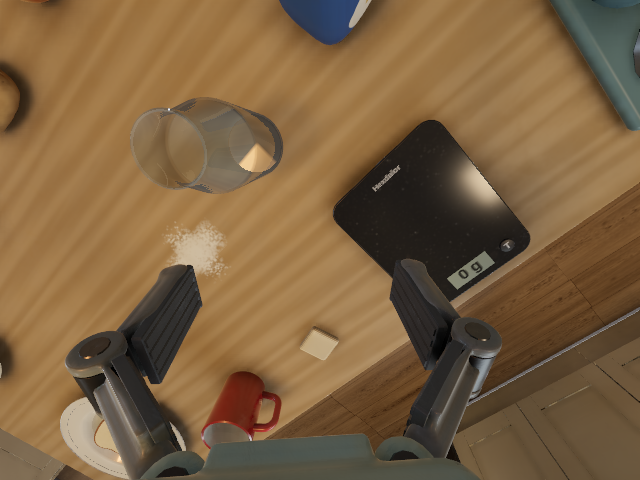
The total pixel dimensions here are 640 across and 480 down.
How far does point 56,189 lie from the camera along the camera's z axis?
37.7cm

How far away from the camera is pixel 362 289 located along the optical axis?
1.333 ft

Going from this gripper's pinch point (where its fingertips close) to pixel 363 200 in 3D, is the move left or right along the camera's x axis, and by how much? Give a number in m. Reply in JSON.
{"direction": "right", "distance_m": 0.067}

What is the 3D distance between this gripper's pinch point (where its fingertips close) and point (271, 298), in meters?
0.302

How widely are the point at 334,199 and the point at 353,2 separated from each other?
0.653 ft

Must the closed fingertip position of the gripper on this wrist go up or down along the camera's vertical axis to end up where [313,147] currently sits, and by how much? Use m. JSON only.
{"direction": "up", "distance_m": 0.138}

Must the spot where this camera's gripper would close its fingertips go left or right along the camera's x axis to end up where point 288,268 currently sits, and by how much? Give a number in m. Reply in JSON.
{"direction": "left", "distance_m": 0.036}

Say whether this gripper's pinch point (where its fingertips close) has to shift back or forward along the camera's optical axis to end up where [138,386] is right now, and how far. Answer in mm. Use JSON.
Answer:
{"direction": "back", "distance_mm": 62}

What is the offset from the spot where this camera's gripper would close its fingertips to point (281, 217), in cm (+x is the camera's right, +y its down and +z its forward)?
(-4.3, -5.2, 23.9)

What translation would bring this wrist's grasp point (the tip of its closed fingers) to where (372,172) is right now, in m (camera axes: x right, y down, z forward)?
(0.076, -0.104, 0.194)

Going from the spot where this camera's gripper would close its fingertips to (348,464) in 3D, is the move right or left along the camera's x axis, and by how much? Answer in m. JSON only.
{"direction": "right", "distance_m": 0.017}

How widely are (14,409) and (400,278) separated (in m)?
0.850

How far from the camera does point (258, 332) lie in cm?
44.5

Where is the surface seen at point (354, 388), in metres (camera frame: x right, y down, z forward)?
(0.191, 0.821, 1.476)

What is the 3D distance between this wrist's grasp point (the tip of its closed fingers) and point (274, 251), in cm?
26.4

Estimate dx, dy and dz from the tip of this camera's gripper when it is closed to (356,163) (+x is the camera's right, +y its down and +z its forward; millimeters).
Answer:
(58, -119, 209)

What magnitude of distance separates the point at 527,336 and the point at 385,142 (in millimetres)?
1465

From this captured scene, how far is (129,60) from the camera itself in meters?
0.316

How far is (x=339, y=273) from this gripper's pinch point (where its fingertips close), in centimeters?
26.9

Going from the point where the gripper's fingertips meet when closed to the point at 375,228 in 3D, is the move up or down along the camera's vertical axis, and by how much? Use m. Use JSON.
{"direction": "up", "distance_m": 0.036}
